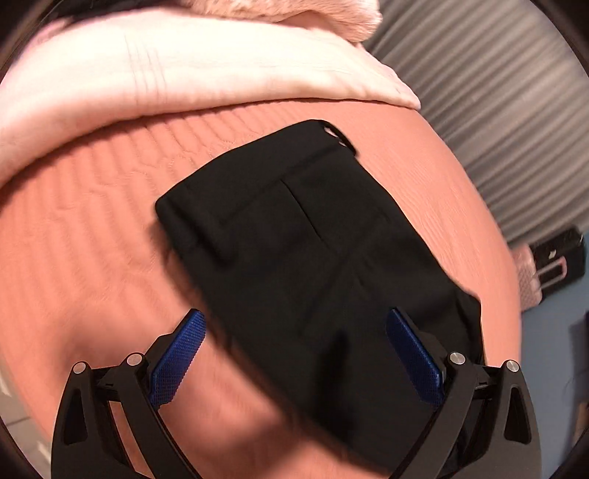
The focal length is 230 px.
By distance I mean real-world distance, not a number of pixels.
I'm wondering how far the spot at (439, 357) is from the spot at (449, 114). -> Approx. 64.9 inches
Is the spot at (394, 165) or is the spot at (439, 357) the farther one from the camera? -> The spot at (394, 165)
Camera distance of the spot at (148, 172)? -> Approx. 4.7 inches
